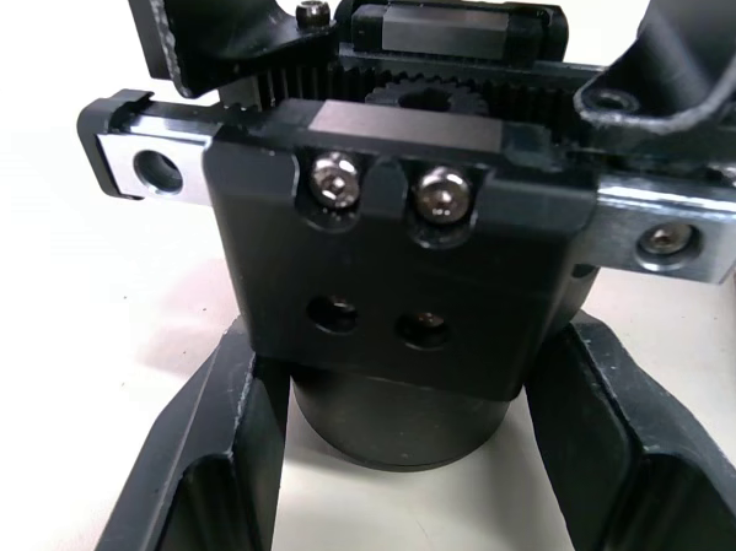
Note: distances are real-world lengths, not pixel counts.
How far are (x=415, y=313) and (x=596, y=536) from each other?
0.040 meters

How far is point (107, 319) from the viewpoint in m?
0.112

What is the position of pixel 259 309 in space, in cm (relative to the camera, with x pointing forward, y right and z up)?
(6.4, -1.4, -0.5)

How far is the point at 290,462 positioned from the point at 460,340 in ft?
0.154

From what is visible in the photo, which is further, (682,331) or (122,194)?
(682,331)

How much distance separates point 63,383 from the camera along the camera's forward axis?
10.0cm

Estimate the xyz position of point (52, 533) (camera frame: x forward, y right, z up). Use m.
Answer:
(0.081, -0.054, -0.044)

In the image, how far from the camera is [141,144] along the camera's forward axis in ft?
0.200

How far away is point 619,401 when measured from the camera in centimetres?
6.2

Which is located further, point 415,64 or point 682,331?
point 682,331

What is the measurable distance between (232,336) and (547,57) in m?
0.063

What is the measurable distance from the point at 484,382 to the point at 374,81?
46mm

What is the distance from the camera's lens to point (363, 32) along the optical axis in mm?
72

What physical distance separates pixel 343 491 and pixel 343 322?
40 millimetres

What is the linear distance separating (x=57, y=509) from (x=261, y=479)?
0.047 meters

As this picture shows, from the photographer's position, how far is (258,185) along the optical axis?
0.054m

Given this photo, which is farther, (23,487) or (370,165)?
(23,487)

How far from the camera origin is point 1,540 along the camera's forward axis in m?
0.080

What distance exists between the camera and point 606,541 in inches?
2.53

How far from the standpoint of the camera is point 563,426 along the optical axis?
2.85 inches

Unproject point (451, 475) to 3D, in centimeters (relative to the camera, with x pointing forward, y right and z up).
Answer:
(8.9, 1.5, -3.7)
